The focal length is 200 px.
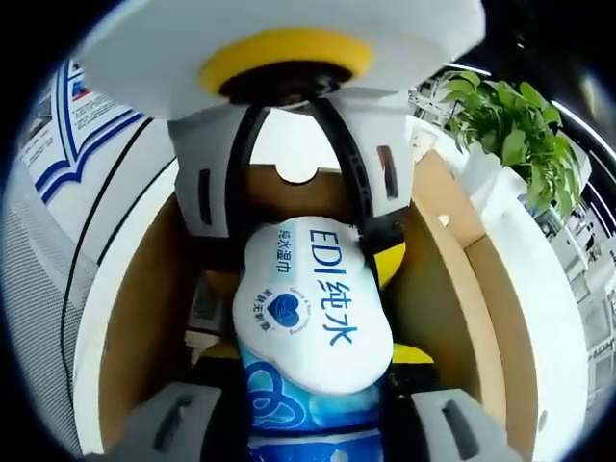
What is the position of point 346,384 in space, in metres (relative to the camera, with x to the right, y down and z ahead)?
(0.012, 0.054, 0.067)

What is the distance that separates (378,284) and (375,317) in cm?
3.5

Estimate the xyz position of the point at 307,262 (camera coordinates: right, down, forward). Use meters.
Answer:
(-0.005, 0.007, 0.106)

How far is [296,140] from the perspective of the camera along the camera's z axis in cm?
39.0

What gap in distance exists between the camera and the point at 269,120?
48.1cm

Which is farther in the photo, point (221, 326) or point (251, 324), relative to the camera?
point (221, 326)

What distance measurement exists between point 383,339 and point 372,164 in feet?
0.255

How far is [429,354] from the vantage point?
0.084m

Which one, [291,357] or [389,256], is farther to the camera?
[389,256]

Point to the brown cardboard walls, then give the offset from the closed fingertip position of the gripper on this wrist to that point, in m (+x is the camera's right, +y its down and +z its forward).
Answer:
[448,289], offset (0.054, -0.035, -0.044)

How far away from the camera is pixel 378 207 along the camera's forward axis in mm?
90

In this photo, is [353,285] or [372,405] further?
[353,285]

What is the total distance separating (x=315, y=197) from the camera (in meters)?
0.142

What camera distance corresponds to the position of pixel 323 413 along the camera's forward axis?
0.063 meters

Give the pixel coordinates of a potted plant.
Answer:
(510, 124)

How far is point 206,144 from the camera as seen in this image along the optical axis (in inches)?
2.51

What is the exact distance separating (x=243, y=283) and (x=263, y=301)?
14mm

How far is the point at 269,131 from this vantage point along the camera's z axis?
415 mm

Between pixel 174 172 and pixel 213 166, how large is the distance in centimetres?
29.9
